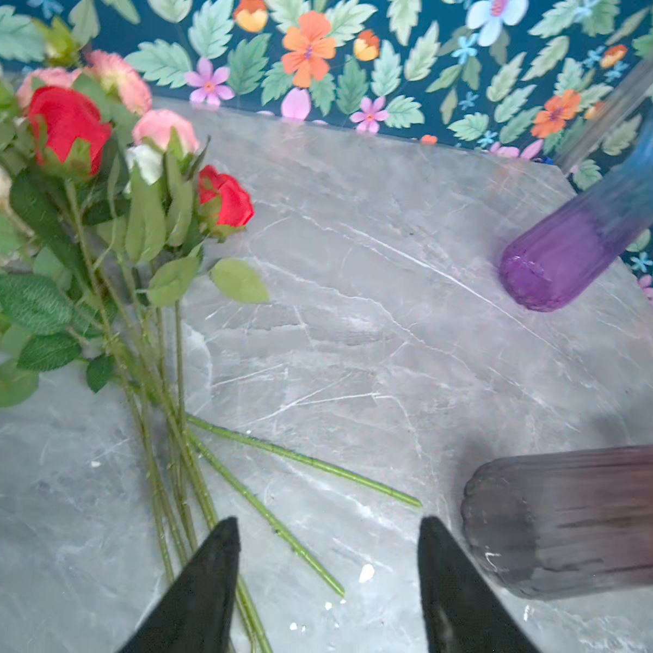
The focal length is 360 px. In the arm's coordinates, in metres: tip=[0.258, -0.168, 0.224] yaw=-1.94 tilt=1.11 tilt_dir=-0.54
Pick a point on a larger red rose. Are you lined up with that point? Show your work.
Larger red rose: pixel (71, 116)
Going straight down, the gripper lands at: (240, 578)
Offset right in the picture ≈ -0.176 m
Offset up in the picture ≈ 0.262 m
Picture right, in the arm's axes = (cos(yaw), sin(yaw)) = (cos(-1.94), sin(-1.94)) = (-0.361, -0.933)
Picture up, in the arm's axes = (-sin(yaw), cos(yaw)) = (0.933, -0.361)
Move = offset right × picture right + offset up × picture up = -0.176 × (-0.361, -0.933) + 0.262 × (0.933, -0.361) = (0.308, 0.070) m
New position = tip + move = (0.258, -0.168) + (0.308, 0.070) = (0.566, -0.098) m
Length of the move = √(0.308² + 0.070²) = 0.316 m
Lined up (within 0.02 m)? 0.316 ≥ 0.02, so no
